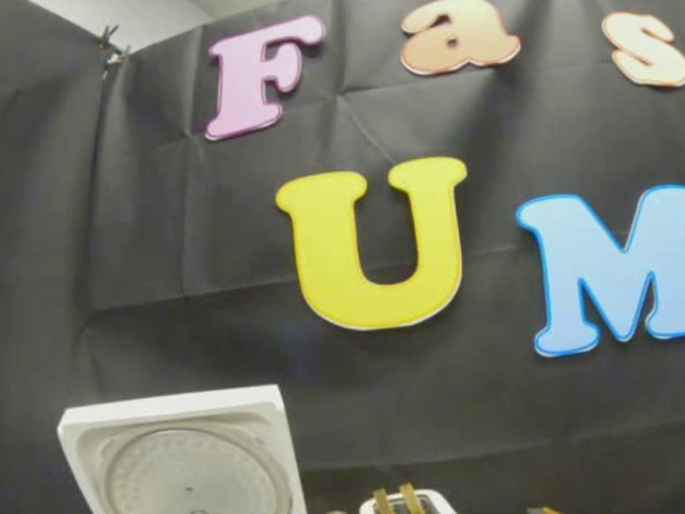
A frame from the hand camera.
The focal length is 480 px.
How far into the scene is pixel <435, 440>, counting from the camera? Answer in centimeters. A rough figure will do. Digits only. 79
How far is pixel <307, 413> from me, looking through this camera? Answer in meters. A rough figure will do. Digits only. 0.86
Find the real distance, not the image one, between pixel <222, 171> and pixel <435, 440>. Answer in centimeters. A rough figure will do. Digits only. 76
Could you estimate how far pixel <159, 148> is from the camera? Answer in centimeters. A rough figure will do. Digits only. 104
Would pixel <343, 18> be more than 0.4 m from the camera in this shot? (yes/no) yes
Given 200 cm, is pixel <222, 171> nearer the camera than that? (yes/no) yes
